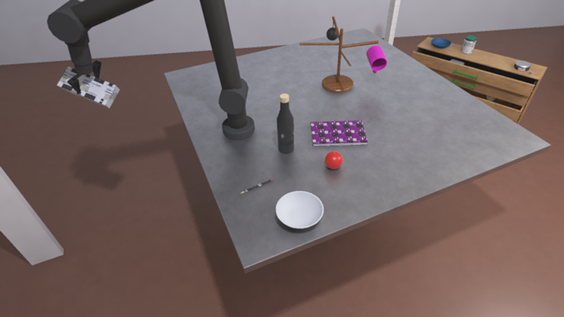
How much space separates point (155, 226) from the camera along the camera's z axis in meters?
1.973

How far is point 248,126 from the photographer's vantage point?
4.630ft

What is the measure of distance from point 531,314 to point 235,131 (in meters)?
1.476

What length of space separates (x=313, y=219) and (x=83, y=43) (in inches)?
36.78

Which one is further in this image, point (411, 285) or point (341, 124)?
point (411, 285)

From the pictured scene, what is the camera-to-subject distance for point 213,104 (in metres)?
1.599

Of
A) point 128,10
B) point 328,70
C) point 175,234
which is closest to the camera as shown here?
point 128,10

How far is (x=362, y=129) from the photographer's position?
1.410m

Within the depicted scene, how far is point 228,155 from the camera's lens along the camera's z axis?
1341 mm

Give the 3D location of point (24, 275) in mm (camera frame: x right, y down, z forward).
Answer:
(-1263, 573, 1775)

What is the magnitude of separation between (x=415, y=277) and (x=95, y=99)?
5.136ft

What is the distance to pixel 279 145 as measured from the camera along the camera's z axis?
1.327 m

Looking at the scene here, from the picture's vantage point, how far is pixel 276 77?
176.1 centimetres

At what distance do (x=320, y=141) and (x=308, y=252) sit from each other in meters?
0.701

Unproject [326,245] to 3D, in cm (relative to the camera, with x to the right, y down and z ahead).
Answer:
(22.6, 44.4, 184.2)

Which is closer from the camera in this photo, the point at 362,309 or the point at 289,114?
the point at 289,114

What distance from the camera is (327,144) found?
1.359 metres
